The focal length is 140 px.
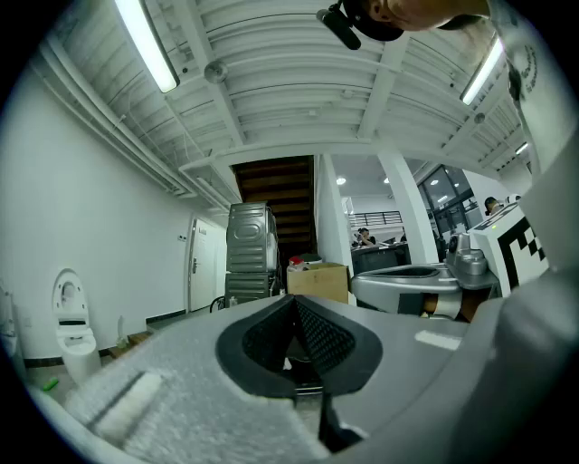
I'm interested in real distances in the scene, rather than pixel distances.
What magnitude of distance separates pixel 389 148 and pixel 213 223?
3.998 m

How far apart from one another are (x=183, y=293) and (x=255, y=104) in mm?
3237

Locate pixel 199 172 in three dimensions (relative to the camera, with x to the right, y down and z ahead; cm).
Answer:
(-159.8, -97.4, 204.0)

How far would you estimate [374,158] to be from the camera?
8.840 ft

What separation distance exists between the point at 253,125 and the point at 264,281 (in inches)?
72.46

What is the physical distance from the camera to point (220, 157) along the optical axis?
1.589 m

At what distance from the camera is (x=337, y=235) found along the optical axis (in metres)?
1.429

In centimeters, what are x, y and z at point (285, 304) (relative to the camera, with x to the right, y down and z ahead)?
(-0.4, 5.9, 9.6)

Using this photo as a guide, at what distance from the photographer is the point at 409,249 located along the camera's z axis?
125.0 cm

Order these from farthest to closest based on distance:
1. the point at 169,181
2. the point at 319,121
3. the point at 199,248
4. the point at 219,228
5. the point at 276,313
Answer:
the point at 219,228 → the point at 199,248 → the point at 169,181 → the point at 319,121 → the point at 276,313

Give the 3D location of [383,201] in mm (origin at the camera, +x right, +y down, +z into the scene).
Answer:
(3925, -1127, 5107)

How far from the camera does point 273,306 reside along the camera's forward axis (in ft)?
0.301

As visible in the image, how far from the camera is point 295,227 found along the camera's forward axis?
9.213ft

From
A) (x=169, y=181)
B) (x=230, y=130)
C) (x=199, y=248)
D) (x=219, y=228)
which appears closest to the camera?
(x=230, y=130)

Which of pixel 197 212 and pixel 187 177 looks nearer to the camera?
pixel 187 177

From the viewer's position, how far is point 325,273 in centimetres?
107.0

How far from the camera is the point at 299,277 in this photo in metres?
1.078

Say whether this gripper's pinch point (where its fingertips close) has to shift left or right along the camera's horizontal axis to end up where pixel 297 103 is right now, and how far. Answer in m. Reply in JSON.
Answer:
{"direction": "right", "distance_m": 0.065}

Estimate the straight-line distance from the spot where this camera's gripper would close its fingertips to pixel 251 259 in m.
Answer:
1.395

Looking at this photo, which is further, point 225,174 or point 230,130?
point 225,174

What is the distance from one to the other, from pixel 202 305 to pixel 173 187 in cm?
253.3

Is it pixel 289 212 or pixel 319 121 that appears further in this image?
pixel 289 212

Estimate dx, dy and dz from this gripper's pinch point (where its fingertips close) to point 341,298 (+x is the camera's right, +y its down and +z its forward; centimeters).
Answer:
(41.4, 53.2, 91.2)

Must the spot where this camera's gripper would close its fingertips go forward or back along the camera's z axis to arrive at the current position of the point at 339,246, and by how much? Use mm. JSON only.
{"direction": "forward", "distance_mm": 1271}

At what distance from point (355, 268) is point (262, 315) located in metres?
1.636

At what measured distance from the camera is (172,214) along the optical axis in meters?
2.029

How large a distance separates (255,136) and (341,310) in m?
2.059
